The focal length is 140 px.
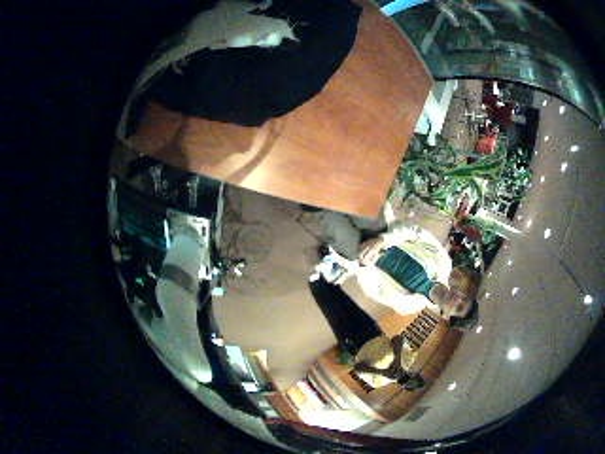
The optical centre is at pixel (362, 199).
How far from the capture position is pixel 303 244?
120.7 centimetres

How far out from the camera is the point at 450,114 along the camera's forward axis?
218.8 cm

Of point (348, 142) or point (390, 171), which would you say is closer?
point (348, 142)

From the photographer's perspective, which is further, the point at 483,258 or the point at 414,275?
the point at 483,258

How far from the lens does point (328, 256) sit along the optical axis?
122.8 cm

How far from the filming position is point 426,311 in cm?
415.4

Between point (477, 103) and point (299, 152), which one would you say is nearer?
point (299, 152)

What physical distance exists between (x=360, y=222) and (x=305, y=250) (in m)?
0.801

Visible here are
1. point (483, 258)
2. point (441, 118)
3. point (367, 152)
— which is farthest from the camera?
point (483, 258)

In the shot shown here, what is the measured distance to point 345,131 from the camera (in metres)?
0.313

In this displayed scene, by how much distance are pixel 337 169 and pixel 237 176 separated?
0.713 ft

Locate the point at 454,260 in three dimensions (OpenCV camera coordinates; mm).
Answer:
(4152, 2727, 5432)

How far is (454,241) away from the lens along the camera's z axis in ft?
15.736

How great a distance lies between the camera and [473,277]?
4.773 metres

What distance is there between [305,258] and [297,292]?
510mm

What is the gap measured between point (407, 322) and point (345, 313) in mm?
4406

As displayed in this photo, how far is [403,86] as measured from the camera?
364 mm

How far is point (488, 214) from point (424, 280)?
4.734 m

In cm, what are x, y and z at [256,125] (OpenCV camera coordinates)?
(-18.2, -12.6, 18.8)

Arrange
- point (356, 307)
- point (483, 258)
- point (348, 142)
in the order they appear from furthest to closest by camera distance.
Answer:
point (483, 258) → point (356, 307) → point (348, 142)

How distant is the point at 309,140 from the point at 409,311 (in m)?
0.974

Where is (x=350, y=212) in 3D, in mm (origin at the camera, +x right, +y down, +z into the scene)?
(-36, 38, 413)

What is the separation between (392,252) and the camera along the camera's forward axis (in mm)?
816
